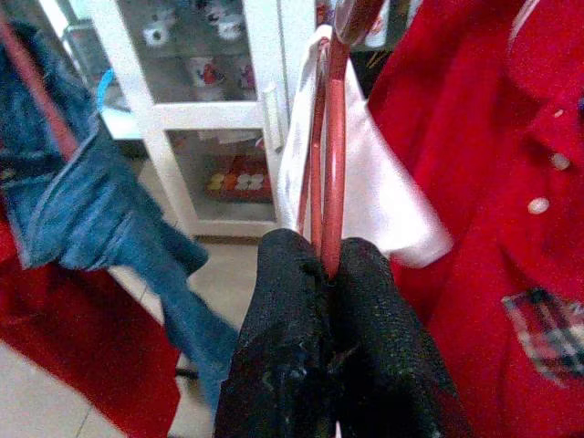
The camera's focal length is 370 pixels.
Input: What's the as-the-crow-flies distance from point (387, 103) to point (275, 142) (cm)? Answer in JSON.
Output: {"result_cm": 52.5}
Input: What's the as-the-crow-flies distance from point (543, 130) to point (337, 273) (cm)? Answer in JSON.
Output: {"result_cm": 19.3}
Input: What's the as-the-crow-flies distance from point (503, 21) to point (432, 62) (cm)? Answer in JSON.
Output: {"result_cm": 5.4}
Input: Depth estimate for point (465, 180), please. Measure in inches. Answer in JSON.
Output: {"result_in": 10.6}
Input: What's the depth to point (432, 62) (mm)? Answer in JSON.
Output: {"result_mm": 258}
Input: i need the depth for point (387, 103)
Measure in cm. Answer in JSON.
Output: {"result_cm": 30.2}
